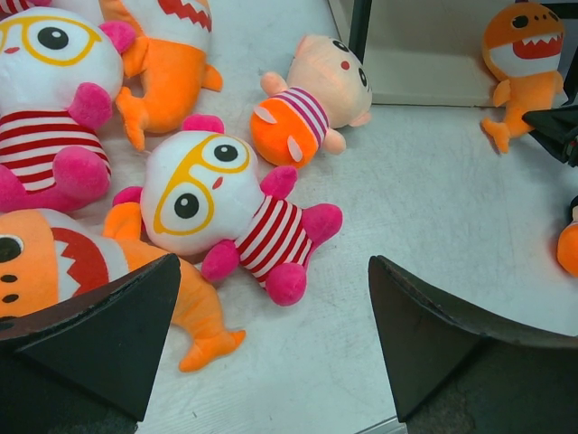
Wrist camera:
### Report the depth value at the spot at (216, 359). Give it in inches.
Approx. 13.3 inches

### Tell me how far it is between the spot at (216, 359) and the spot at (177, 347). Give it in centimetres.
Approx. 3.8 centimetres

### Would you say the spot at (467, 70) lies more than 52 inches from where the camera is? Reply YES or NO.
NO

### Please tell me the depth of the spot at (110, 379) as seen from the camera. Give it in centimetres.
Approx. 9.2 centimetres

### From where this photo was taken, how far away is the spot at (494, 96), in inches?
Approx. 22.8 inches

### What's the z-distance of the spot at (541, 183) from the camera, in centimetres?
Approx. 59.7 centimetres

